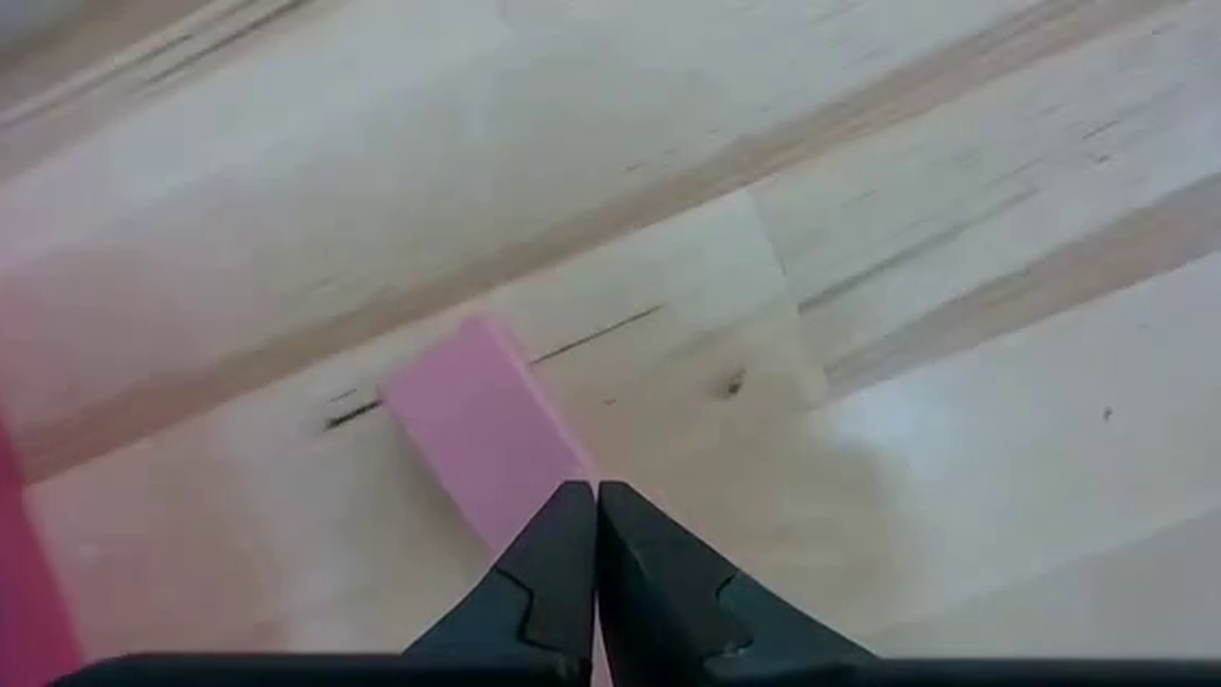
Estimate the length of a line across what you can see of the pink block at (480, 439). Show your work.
Actual span ≈ 2.6 cm
Edges: (435, 471), (545, 395)
Apparent span = √((545 - 435)² + (471 - 395)²) = 134 px
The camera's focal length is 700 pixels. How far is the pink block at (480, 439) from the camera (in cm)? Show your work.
Depth = focal length × actual span / apparent span = 700 × 2.6 / 134 = 13.6 cm
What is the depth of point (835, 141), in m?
0.13
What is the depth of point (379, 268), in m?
0.14
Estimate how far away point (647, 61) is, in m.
0.13
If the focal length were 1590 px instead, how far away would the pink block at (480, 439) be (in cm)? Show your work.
Depth = focal length × actual span / apparent span = 1590 × 2.6 / 134 = 30.9 cm
